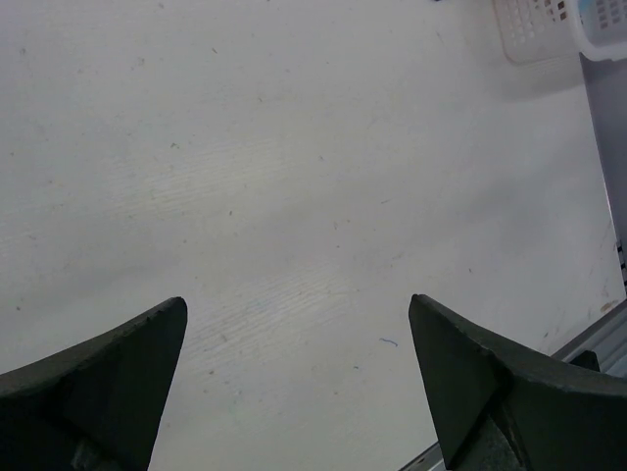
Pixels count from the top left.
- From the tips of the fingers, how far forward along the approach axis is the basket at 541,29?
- 35.8 centimetres
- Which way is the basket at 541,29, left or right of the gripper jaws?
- right
